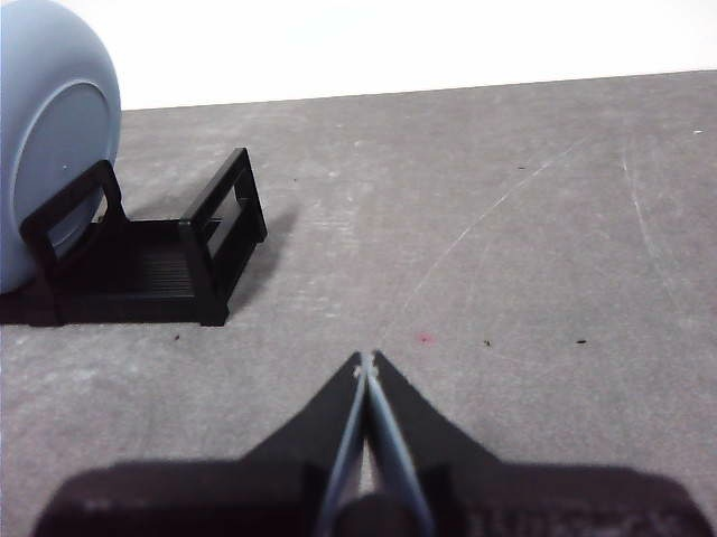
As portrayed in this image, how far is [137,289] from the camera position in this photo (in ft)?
1.213

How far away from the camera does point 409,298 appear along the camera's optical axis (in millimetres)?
341

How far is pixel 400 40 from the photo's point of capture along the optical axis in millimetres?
713

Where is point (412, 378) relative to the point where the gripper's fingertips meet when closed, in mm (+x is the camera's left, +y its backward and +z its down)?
(-25, -148, 37)

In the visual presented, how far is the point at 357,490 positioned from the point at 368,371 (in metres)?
0.025

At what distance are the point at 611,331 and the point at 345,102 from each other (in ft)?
1.778

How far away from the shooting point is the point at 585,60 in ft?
2.302

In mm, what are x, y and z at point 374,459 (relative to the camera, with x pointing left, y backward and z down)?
(-2, -113, 43)

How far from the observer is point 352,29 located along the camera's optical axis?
0.710 m

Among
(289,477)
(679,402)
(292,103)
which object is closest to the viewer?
(289,477)

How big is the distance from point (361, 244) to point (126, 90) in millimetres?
585

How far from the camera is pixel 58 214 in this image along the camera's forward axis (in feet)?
1.126

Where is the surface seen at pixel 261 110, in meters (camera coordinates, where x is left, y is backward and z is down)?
(0.154, -0.734, -0.228)

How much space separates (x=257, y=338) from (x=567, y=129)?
0.426 meters

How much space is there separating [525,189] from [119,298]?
0.341m

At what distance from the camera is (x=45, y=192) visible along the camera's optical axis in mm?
332

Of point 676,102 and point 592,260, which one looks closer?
point 592,260

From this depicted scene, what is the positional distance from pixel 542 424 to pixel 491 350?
0.179ft

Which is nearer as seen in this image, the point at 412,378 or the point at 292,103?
the point at 412,378

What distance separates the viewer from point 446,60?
2.368 ft

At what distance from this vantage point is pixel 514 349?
0.293 meters

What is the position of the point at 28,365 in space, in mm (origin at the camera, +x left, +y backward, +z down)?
(214, -320, 62)

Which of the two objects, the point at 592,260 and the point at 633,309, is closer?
the point at 633,309

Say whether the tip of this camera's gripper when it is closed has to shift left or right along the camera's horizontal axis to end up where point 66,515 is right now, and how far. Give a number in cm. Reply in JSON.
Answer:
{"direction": "left", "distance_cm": 3.1}

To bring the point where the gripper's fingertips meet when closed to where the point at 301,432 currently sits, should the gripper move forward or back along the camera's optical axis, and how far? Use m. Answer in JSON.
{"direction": "back", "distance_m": 0.047}

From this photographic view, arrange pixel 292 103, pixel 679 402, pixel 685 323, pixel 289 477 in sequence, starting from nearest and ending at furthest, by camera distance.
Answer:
pixel 289 477 → pixel 679 402 → pixel 685 323 → pixel 292 103

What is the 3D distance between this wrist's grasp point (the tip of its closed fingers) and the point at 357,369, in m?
0.018
